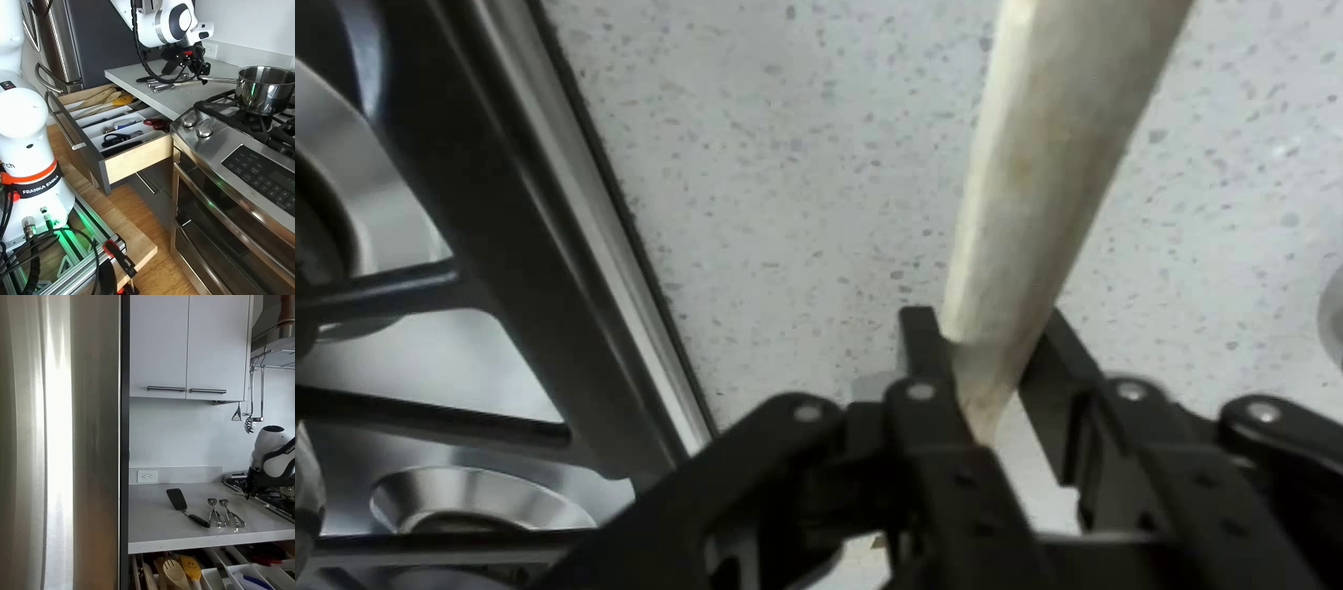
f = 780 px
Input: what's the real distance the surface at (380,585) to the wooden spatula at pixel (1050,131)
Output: 37.9 cm
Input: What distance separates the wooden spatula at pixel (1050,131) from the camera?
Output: 9.9 cm
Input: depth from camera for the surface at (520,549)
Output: 27.5 cm
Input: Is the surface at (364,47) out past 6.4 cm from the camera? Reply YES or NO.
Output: YES
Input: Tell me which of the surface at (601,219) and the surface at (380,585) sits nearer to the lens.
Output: the surface at (601,219)
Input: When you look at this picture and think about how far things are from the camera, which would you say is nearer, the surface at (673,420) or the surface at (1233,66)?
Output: the surface at (1233,66)
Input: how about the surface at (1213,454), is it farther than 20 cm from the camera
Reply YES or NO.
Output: NO
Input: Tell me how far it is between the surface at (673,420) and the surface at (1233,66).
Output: 19.6 cm
